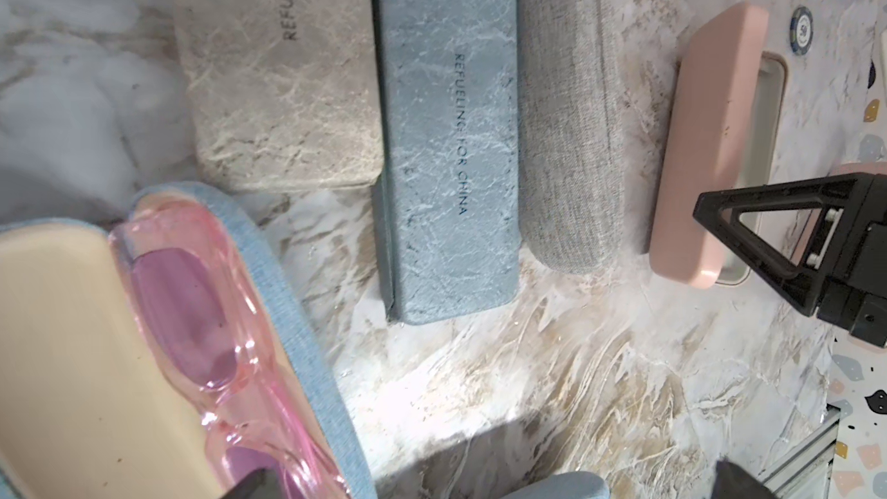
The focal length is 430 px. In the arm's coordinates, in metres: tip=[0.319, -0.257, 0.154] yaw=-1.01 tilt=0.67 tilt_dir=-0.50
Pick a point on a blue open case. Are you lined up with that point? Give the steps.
Blue open case: pixel (18, 375)
Going straight down, the gripper lands at: (332, 314)
Offset right in the picture ≈ -0.097 m
Offset up in the picture ≈ 0.009 m (measured parallel to the ground, though from here the point appears below the landing spot)
Picture right, in the arm's axes = (cos(yaw), sin(yaw)) = (cos(-1.01), sin(-1.01)) = (0.532, -0.847)
Picture up, in the arm's axes = (-sin(yaw), cos(yaw)) = (0.847, 0.532)
Move = offset right × picture right + offset up × picture up = -0.097 × (0.532, -0.847) + 0.009 × (0.847, 0.532) = (-0.044, 0.087) m
New position = tip + move = (0.319, -0.257) + (-0.044, 0.087) = (0.275, -0.170) m
Distance to move = √((-0.044)² + 0.087²) = 0.097 m
Lined up (within 0.02 m)? 0.097 ≥ 0.02, so no
